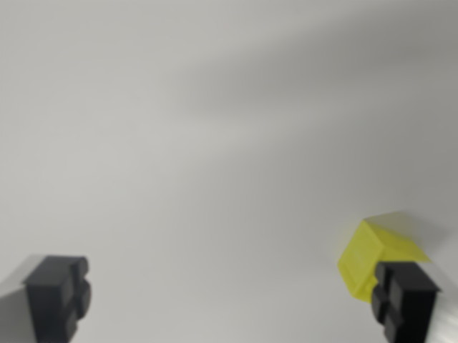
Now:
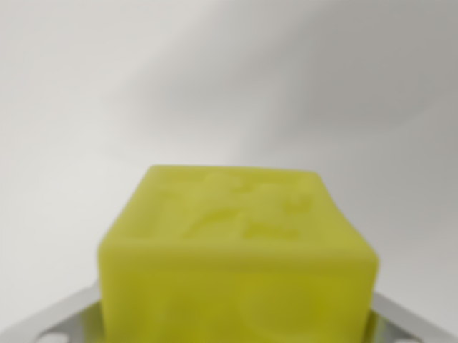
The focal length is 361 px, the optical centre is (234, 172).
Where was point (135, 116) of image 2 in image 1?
[330, 202]
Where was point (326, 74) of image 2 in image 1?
[446, 220]
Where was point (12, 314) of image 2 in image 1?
[189, 288]
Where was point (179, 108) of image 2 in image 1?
[357, 208]
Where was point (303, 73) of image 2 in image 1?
[434, 214]
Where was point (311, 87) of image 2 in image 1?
[435, 223]
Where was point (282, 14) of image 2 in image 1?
[438, 182]
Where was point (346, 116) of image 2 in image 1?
[446, 245]
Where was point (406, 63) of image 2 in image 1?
out of view
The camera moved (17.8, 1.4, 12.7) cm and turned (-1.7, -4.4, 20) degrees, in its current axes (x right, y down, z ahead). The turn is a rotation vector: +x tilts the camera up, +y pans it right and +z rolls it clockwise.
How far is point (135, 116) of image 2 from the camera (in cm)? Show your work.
Match in image 1: (330, 202)
Lens distortion: small
Corrected for the turn = (330, 202) rotated by (1.7, 4.4, -20) degrees = (363, 152)
Shift in x = 363 - 135 = 228 px
Pixels from centre = 363 - 234 = 129 px
Depth = (focal length * move right - pixels from centre * move ahead) / shift = (361 * 17.8 - 129 * 12.7) / 228 = (6425.8 - 1638.3) / 228 = 4787.5 / 228 = 21.0 cm
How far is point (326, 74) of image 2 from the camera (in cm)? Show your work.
Match in image 1: (446, 220)
Lens distortion: small
Corrected for the turn = (446, 220) rotated by (1.7, 4.4, -20) degrees = (487, 127)
Shift in x = 487 - 326 = 161 px
Pixels from centre = 487 - 234 = 253 px
Depth = (focal length * move right - pixels from centre * move ahead) / shift = (361 * 17.8 - 253 * 12.7) / 161 = (6425.8 - 3213.1) / 161 = 3212.7 / 161 = 20.0 cm
